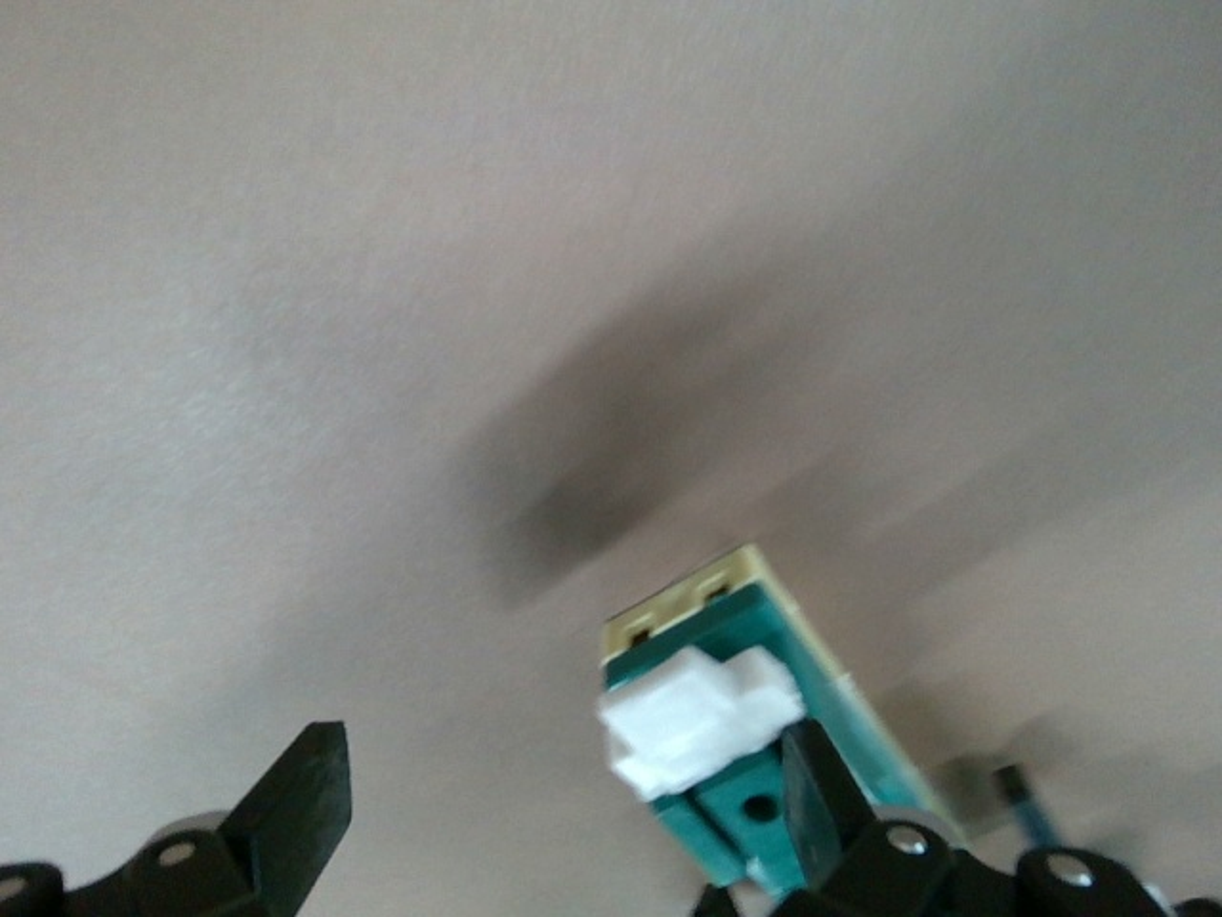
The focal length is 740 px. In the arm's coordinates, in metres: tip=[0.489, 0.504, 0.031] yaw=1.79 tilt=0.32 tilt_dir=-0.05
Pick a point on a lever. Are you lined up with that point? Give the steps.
Lever: at (697, 723)
Where the gripper would land: (584, 632)
Offset right in the image ≈ 0.028 m
Offset up in the image ≈ 0.010 m (as if seen from straight overhead; perspective puts the point's pixel below the landing spot)
Image right, in the arm's axes = (cos(yaw), sin(yaw)) = (cos(1.79), sin(1.79)) = (-0.217, 0.976)
Image up, in the arm's axes = (-sin(yaw), cos(yaw)) = (-0.976, -0.217)
Move = offset right · image right + offset up · image up = 0.028 · (-0.217, 0.976) + 0.010 · (-0.976, -0.217) = (-0.016, 0.025) m
Target = tip + move = (0.489, 0.504) + (-0.016, 0.025) = (0.473, 0.529) m
Distance to move = √((-0.016)² + 0.025²) = 0.030 m
Lined up (within 0.02 m)? 0.030 ≥ 0.02, so no
